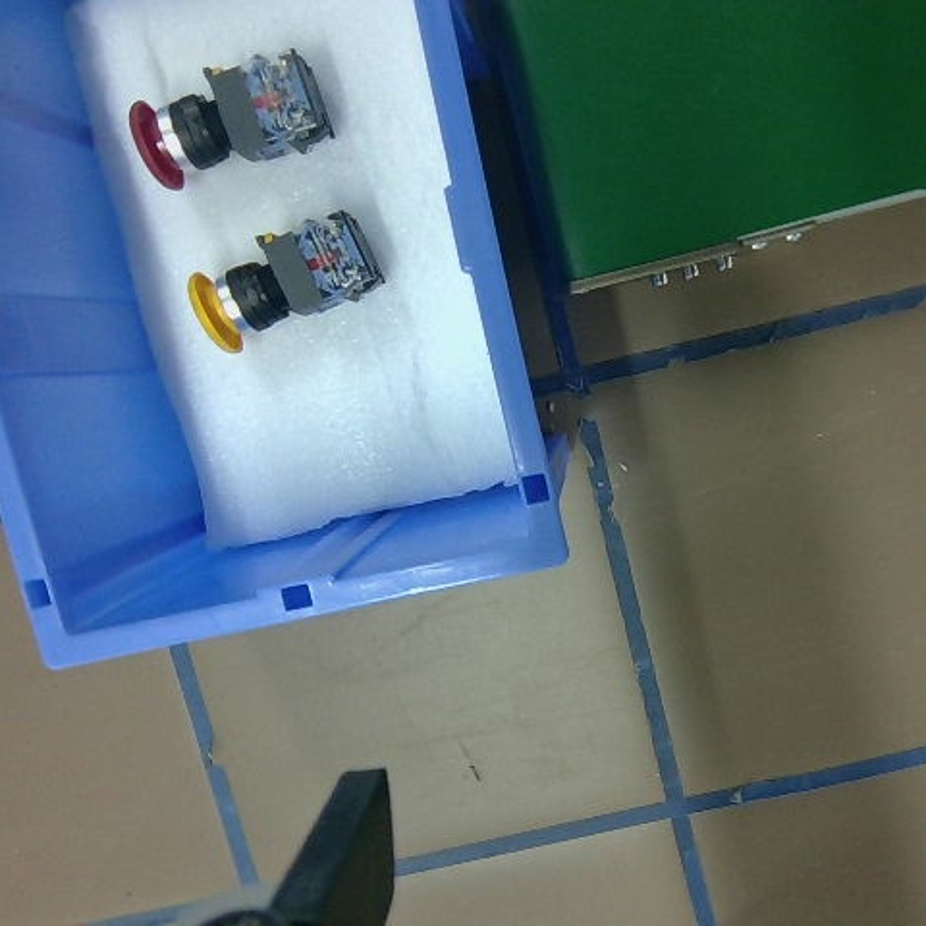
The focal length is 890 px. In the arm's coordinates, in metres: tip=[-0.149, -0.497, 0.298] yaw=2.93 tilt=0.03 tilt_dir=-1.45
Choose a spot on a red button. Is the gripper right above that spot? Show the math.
Red button: at (226, 120)
Spot straight below the gripper: (621, 524)
Gap right in the image ≈ -0.170 m
Gap up in the image ≈ 0.190 m
Image right, in the arm's axes = (cos(yaw), sin(yaw)) = (cos(2.93), sin(2.93)) = (-0.978, 0.210)
Image up, in the arm's axes = (-sin(yaw), cos(yaw)) = (-0.210, -0.978)
Move = gap right × image right + gap up × image up = -0.170 × (-0.978, 0.210) + 0.190 × (-0.210, -0.978) = (0.126, -0.222) m
Target = tip + move = (-0.149, -0.497) + (0.126, -0.222) = (-0.023, -0.719) m
Length of the move = √(0.126² + (-0.222)²) = 0.255 m
Lined up (within 0.02 m)? 0.255 ≥ 0.02, so no
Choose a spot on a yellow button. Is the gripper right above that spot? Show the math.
Yellow button: at (284, 276)
Spot straight below the gripper: (621, 524)
Gap right in the image ≈ -0.148 m
Gap up in the image ≈ 0.123 m
Image right, in the arm's axes = (cos(yaw), sin(yaw)) = (cos(2.93), sin(2.93)) = (-0.978, 0.210)
Image up, in the arm's axes = (-sin(yaw), cos(yaw)) = (-0.210, -0.978)
Move = gap right × image right + gap up × image up = -0.148 × (-0.978, 0.210) + 0.123 × (-0.210, -0.978) = (0.119, -0.151) m
Target = tip + move = (-0.149, -0.497) + (0.119, -0.151) = (-0.030, -0.648) m
Length of the move = √(0.119² + (-0.151)²) = 0.192 m
Lined up (within 0.02 m)? 0.192 ≥ 0.02, so no
